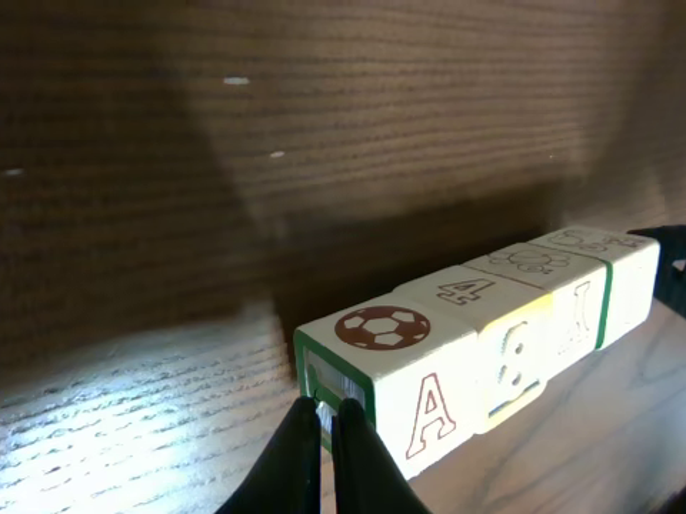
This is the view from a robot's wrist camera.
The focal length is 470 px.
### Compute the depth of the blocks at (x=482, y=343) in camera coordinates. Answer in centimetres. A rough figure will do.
11 cm

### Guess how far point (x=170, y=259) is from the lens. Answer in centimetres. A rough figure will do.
10 cm

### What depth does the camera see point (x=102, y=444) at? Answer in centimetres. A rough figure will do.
10 cm

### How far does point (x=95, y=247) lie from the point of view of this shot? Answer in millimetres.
88 mm

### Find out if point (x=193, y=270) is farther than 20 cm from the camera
no

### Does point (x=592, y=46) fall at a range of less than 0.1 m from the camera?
no

